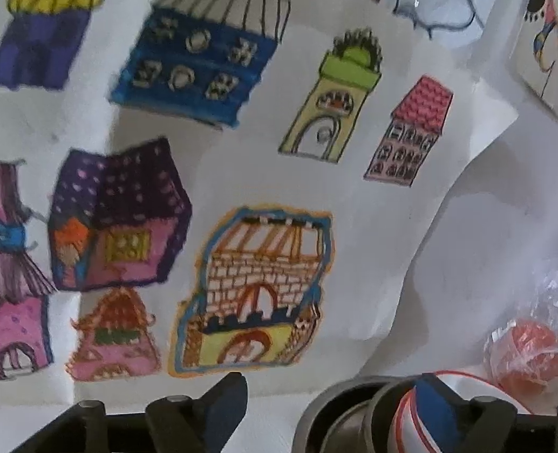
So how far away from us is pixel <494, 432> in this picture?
Depth: 7.1 cm.
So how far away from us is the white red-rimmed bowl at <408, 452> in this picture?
Depth: 14.3 cm.
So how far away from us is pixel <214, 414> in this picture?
Depth: 9.9 cm.
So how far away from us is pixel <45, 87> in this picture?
Depth: 12.3 cm.
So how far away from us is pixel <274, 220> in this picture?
Depth: 19.2 cm.
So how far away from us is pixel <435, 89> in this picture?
Depth: 19.3 cm.
